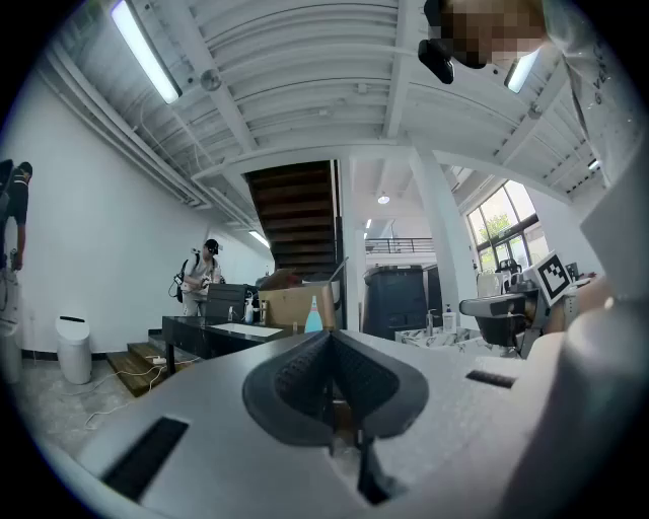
Is the spot at x=257, y=197 out past 5 m from the camera?
a: No b: Yes
Answer:
a: No
How far back from the lens is the spot at x=453, y=219?
a: 0.61 m b: 1.10 m
Answer:
b: 1.10 m
Find the distance between the spot at x=350, y=286 and the camera.
a: 1.26 m b: 2.61 m c: 5.43 m
Answer:
a: 1.26 m
At what distance from the camera does the spot at x=290, y=207 appear?
a: 0.38 m b: 0.69 m c: 2.34 m d: 1.27 m
Answer:
c: 2.34 m
How far does the camera sit from the spot at x=445, y=234?
a: 2.13 m b: 1.10 m
Answer:
b: 1.10 m
What's the depth to the spot at x=280, y=248?
a: 2.90 m b: 1.62 m c: 5.19 m
Answer:
a: 2.90 m
What is the distance between the camera and the spot at x=291, y=196?
a: 2.20 m b: 0.75 m c: 3.76 m d: 1.29 m
Answer:
a: 2.20 m
